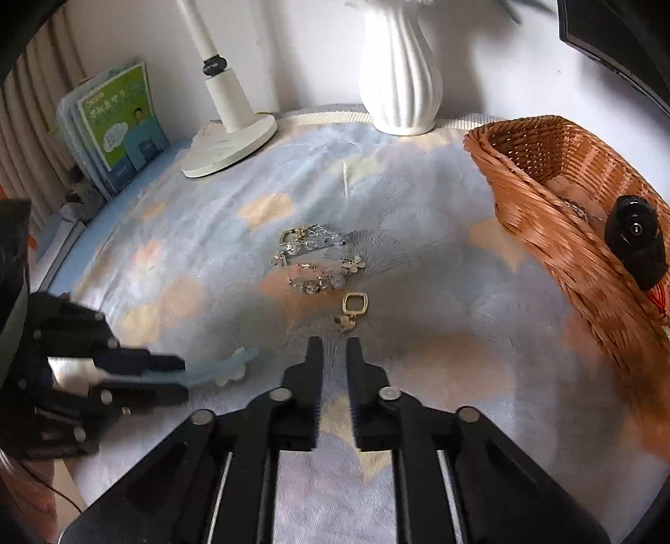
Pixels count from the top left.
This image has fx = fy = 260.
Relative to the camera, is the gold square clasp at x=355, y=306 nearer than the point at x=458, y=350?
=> no
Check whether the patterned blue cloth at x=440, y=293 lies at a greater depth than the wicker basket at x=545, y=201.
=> yes
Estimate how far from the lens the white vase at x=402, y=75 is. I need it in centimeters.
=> I'd say 18.6 cm.
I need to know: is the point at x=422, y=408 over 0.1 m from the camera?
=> no
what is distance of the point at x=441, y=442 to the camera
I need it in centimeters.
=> Estimated at 6.3 cm.
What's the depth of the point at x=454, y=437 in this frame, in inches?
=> Estimated at 2.4 in.
